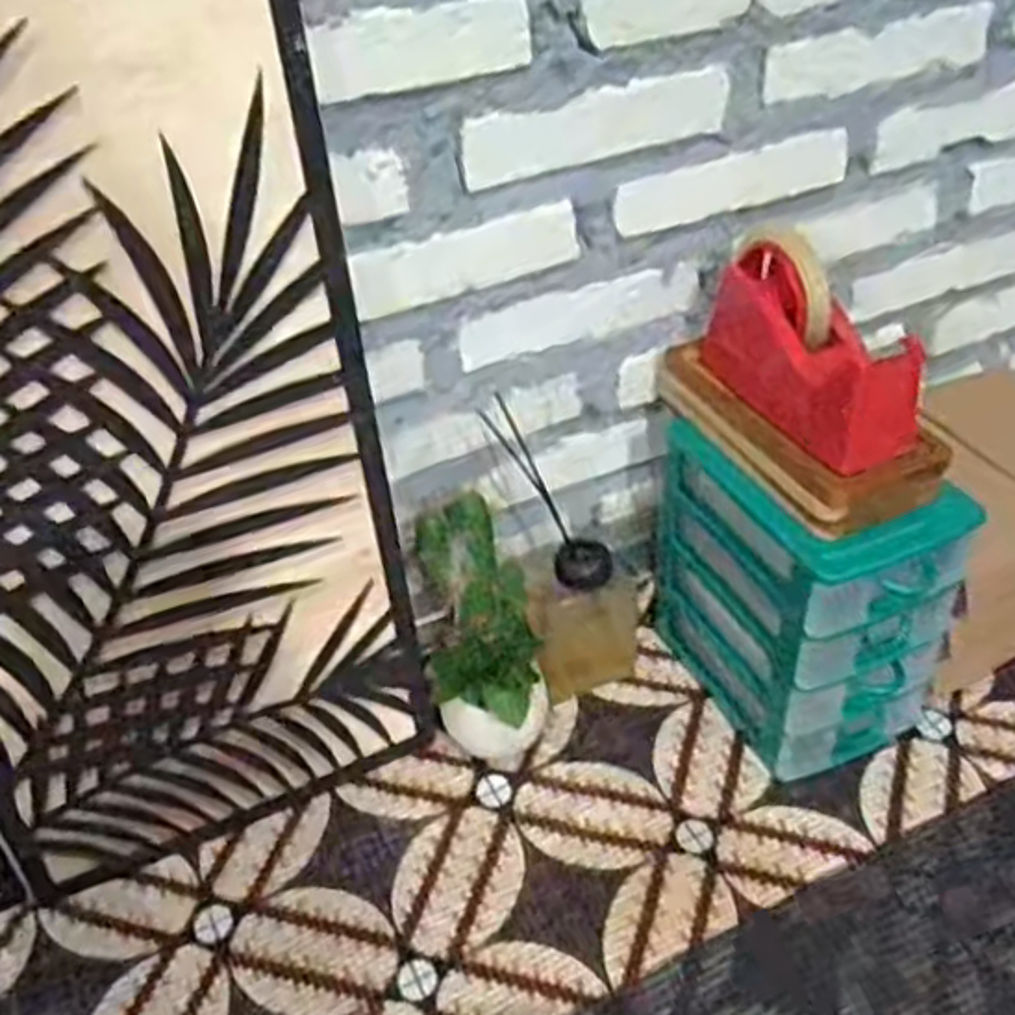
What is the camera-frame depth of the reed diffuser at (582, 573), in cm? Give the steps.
Opposite edges: (497, 394), (572, 697)
Actual size across the line of sight ≈ 23.7 cm
Size in pixels = √((572 - 497)² + (697 - 394)²) = 312 px
Focal length ≈ 1070 px
Distance from the camera = focal length × actual size / size in pixels = 1070 × 23.7 / 312 = 81.3 cm
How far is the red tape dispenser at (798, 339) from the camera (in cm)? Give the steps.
Opposite edges: (723, 270), (917, 442)
Actual size across the line of sight ≈ 16.9 cm
Size in pixels = √((917 - 723)² + (442 - 270)²) = 259 px
Distance from the camera = focal length × actual size / size in pixels = 1070 × 16.9 / 259 = 69.8 cm
